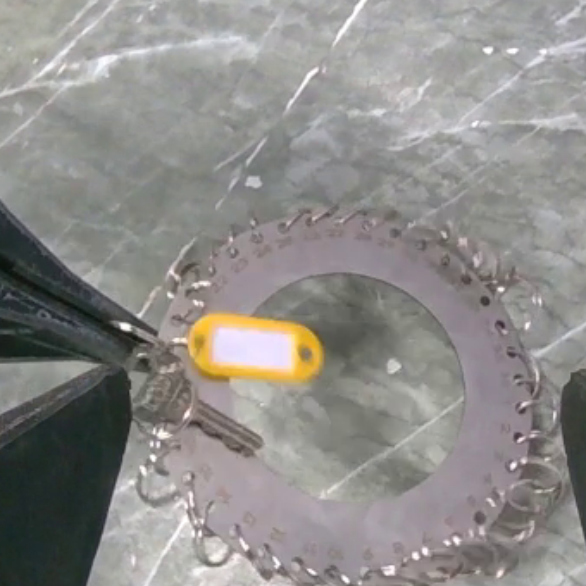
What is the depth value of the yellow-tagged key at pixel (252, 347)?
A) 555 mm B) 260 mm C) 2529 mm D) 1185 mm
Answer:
B)
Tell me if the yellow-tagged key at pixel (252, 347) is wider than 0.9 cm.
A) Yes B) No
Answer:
A)
